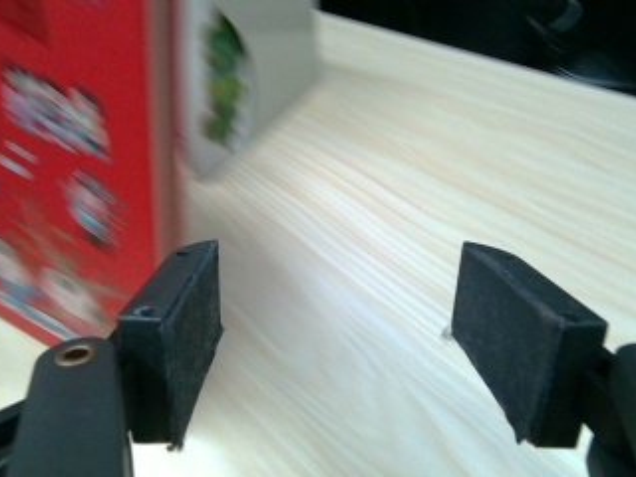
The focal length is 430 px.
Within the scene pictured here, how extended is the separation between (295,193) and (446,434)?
0.629ft

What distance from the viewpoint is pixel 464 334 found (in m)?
0.100

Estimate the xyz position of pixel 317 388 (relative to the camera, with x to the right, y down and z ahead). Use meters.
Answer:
(-0.001, 0.074, 0.212)

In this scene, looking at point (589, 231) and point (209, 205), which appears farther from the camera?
point (209, 205)

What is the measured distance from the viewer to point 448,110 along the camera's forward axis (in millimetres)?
390

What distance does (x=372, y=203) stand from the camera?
1.010 feet

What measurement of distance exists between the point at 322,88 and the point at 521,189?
227 millimetres

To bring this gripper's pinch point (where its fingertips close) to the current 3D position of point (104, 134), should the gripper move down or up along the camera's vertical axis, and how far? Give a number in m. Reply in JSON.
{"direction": "up", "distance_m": 0.043}

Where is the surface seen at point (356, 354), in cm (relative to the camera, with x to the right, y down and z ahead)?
(2.0, 6.0, 22.4)

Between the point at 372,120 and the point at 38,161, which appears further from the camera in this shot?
the point at 372,120

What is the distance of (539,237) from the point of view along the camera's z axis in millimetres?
273

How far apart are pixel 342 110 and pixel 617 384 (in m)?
0.371

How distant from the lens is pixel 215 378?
8.61 inches

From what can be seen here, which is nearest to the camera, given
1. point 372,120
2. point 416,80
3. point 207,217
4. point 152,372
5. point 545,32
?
point 152,372

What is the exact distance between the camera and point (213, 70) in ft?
1.008

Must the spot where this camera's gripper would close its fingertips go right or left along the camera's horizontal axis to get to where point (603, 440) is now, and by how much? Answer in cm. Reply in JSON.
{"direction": "right", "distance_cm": 3.9}

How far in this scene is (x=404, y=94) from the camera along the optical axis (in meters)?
0.419

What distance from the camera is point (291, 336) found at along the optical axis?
234 millimetres

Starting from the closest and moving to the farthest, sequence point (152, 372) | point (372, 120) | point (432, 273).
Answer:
1. point (152, 372)
2. point (432, 273)
3. point (372, 120)

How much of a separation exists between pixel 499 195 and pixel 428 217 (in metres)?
0.055

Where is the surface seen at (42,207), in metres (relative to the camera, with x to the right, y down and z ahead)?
(-0.111, -0.012, 0.168)

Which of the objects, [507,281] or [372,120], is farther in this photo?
[372,120]

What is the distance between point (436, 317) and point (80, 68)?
19.9 cm

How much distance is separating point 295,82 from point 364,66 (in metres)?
0.112

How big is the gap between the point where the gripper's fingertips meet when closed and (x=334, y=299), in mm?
141

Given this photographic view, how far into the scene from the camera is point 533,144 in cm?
34.4

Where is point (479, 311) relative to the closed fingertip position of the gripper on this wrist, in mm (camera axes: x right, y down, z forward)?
(31, 7, -19)
